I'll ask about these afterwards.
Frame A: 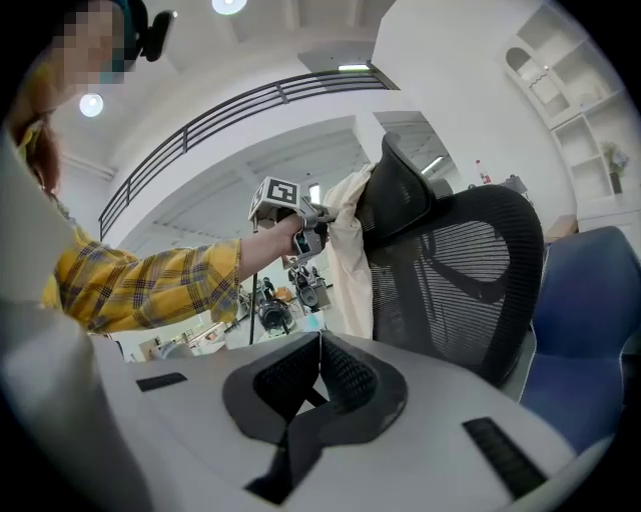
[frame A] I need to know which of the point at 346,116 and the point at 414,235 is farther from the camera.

The point at 346,116

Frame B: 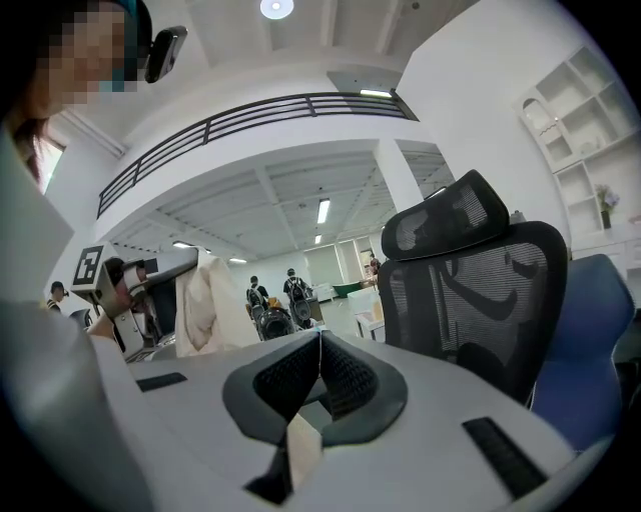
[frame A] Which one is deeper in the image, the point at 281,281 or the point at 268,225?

The point at 281,281

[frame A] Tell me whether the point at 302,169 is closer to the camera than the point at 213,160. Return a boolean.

False

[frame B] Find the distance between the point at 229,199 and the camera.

Around 218 centimeters

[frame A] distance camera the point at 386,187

Around 23 centimeters

